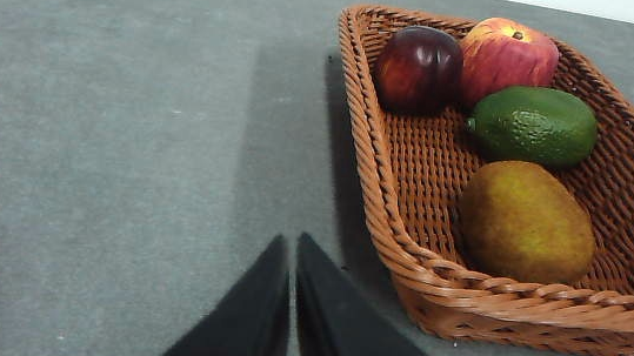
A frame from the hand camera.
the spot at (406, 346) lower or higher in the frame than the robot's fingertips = Lower.
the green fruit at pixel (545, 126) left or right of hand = Right.
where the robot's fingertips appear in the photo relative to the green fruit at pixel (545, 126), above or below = Below.
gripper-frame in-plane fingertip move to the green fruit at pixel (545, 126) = Right 15.5 centimeters / down 4.8 centimeters.
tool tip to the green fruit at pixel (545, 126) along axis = 20.6 centimeters.
